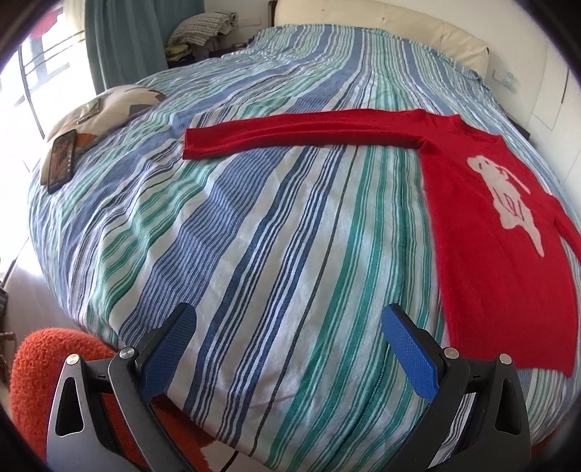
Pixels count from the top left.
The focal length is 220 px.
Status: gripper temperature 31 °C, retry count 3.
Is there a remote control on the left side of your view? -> Yes, there is.
camera to point [340, 419] distance pls -> About 108 mm from the camera.
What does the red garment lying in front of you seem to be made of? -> It seems to be made of soft fabric.
For this image, determine the depth of point [175, 63]. -> It's roughly 1230 mm from the lens.
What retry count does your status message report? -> The status message reports a retry count of 3.
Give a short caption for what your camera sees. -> Red shirt spread on a striped bed
I'd like to know how much farther point [445, 155] is than point [228, 224] from where the camera is. -> Point [445, 155] sits 62 mm further back.
Along the viewing direction, how far away is the striped bed at [275, 232]? -> Estimated at 177 mm.
